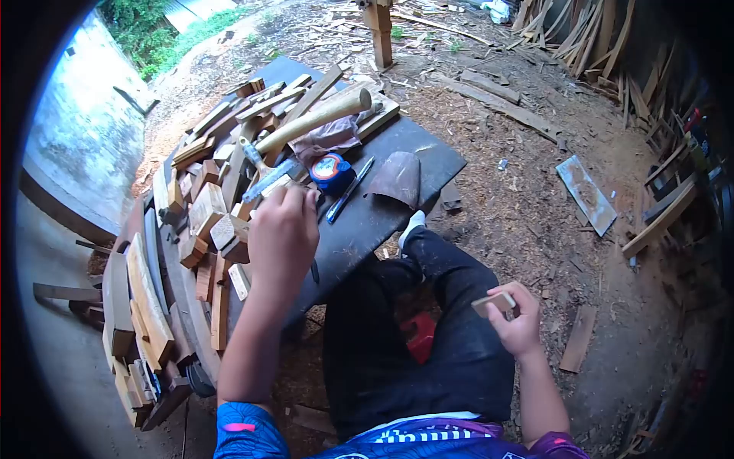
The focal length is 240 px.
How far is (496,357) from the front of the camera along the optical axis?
417 mm

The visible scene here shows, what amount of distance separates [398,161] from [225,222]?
0.272 meters

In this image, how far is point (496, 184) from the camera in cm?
119.2

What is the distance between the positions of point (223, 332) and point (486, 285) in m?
0.575

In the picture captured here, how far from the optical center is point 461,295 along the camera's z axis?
550 mm

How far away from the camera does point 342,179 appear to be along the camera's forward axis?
1.195 ft

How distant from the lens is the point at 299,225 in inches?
9.51

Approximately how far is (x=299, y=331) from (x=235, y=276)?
71.6 cm

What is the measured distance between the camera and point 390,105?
41.0 cm

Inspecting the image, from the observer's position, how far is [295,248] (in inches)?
9.31

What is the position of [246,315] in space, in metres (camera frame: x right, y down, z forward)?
(-0.153, 0.095, 0.233)

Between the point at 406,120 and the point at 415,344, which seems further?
the point at 415,344

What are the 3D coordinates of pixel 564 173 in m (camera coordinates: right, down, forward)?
(1.232, -0.401, 1.150)

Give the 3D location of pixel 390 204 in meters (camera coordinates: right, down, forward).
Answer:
(0.020, -0.046, 0.366)

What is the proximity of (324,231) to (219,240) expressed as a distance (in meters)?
0.167

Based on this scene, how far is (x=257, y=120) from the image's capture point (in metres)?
0.424

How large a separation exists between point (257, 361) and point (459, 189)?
116.9 centimetres

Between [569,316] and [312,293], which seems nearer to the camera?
[312,293]

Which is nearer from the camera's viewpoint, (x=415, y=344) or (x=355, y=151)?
(x=355, y=151)

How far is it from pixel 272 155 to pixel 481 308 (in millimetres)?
473

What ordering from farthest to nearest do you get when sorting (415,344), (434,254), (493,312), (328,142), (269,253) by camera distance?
1. (434,254)
2. (415,344)
3. (328,142)
4. (493,312)
5. (269,253)

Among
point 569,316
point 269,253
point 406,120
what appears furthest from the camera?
point 569,316

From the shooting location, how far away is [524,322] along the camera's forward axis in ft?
0.944
